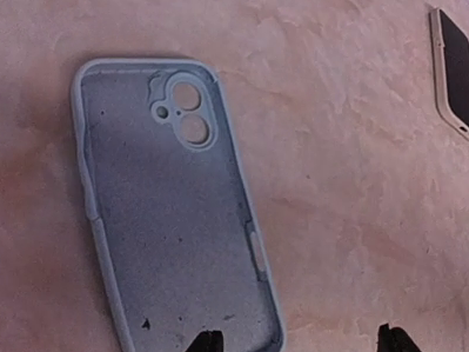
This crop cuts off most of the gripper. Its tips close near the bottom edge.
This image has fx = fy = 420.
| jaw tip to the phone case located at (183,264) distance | 96 mm |
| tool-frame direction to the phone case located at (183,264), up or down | down |
